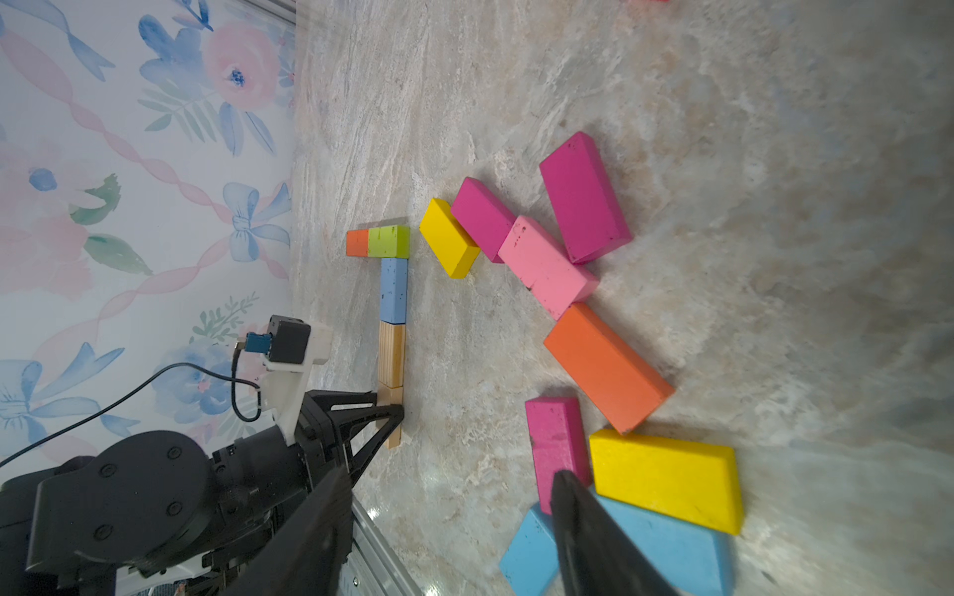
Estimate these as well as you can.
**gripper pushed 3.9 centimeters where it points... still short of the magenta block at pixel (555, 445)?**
yes

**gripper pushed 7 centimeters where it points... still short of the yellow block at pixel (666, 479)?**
no

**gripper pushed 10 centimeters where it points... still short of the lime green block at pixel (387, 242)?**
yes

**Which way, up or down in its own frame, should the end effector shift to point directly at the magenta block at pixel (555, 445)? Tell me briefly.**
You'd move down.

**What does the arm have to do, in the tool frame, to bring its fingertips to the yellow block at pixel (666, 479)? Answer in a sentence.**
Move the gripper 9.3 centimeters right, 4.6 centimeters down and 3.7 centimeters forward.

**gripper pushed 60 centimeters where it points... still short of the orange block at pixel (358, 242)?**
no

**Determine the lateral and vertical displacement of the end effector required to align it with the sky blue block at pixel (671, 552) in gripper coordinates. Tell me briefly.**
Move the gripper 9.4 centimeters right and 7.1 centimeters down.

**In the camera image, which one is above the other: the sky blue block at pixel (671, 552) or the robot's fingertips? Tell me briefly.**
The robot's fingertips appear above the sky blue block at pixel (671, 552) in the camera image.

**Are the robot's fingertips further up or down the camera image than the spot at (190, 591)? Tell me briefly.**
The robot's fingertips are further up in the camera image.

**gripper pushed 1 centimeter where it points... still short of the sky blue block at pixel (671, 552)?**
yes

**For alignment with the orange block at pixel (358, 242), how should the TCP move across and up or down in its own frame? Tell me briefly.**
The gripper should go 11.7 centimeters left and 3.2 centimeters down.

